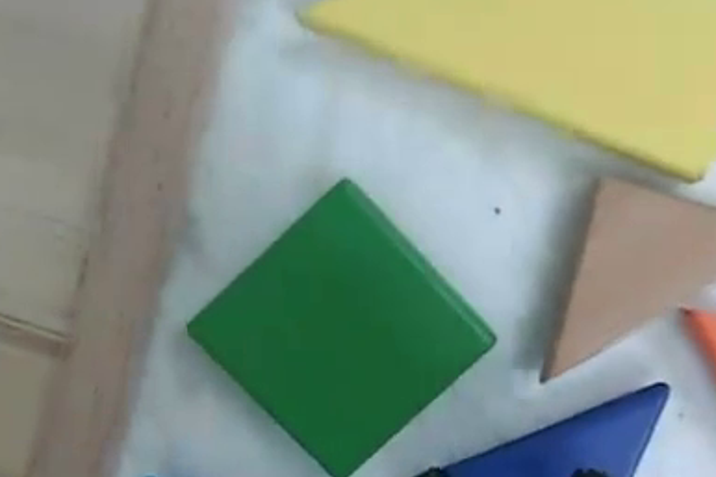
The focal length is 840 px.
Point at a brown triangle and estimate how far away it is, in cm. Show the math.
Position in the image: (655, 249)
Edges: (602, 180), (672, 307)
Apparent size = sqrt((672 - 602)^2 + (307 - 180)^2) = 145 px
True size ≈ 2.4 cm
Distance = focal length * true size / apparent size = 840 * 2.4 / 145 = 13.9 cm
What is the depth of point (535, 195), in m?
0.139
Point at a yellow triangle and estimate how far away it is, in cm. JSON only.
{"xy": [614, 30], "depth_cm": 12.9}
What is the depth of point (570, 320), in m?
0.137
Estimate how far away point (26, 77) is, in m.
0.134
